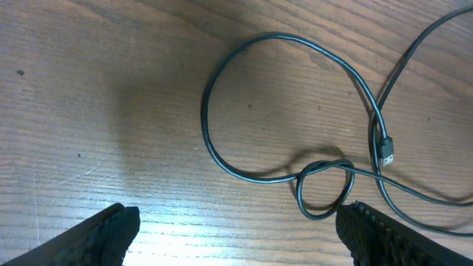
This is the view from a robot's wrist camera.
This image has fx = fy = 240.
Tell me which way, left or right, the TCP should go for the plug at x=385, y=146.
right
Report the depth value at the plug at x=385, y=146. (in m) Leave out the unit.
0.227
